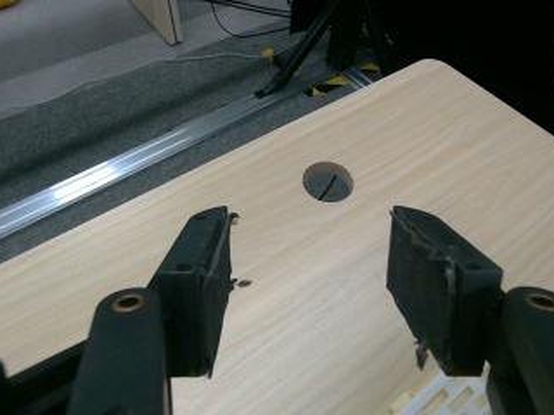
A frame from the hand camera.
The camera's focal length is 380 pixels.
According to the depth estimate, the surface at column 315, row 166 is 0.38 m from the camera.
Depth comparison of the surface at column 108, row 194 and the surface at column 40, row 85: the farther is the surface at column 40, row 85.
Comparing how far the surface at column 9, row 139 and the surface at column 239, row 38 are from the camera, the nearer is the surface at column 9, row 139.
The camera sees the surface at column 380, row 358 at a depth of 0.27 m.
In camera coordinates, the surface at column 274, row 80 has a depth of 1.35 m.
